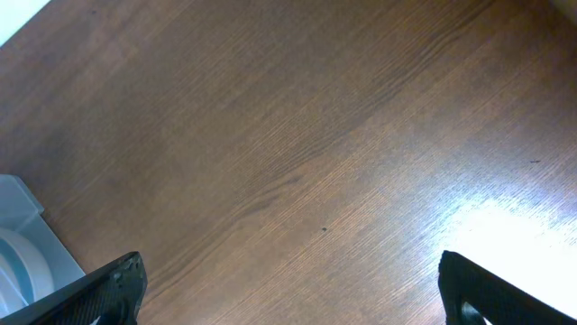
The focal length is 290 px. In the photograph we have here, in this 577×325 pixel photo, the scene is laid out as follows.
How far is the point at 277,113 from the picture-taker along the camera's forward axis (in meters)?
0.377

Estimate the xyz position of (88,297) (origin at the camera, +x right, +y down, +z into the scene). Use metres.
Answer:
(-0.049, 0.033, 0.071)

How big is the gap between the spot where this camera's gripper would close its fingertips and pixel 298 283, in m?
0.295

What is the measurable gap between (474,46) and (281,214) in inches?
12.52

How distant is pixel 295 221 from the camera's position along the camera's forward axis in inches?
14.51

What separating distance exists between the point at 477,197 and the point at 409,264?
11.5 centimetres

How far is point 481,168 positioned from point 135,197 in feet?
1.448

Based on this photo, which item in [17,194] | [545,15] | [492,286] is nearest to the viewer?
[492,286]

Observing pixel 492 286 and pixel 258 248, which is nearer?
pixel 492 286

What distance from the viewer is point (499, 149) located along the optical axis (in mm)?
351

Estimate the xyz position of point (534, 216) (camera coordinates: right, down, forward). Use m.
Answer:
(0.295, 0.065, 0.344)

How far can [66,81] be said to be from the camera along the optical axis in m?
0.405

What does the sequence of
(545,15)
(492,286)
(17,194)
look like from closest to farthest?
(492,286)
(545,15)
(17,194)

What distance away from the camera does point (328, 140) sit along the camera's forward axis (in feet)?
1.213

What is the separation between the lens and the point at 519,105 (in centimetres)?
35.2

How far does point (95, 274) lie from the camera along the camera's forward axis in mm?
77

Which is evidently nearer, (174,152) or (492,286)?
(492,286)

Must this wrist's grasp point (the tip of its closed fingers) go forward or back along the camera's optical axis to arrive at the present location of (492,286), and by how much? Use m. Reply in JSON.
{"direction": "back", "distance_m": 0.027}

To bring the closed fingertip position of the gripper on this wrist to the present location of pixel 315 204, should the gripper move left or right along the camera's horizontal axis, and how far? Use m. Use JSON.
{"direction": "right", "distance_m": 0.037}

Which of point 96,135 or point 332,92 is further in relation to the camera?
point 96,135

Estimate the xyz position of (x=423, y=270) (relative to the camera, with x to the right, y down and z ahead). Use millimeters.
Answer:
(167, 132, 352)

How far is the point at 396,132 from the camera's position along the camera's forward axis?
36.3 cm

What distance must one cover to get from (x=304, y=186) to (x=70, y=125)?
0.333 meters

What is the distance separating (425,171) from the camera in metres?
0.358

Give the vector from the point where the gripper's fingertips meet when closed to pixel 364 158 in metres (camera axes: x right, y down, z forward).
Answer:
(0.098, -0.039, 0.270)

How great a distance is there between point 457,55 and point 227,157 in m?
0.316

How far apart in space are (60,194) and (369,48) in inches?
17.99
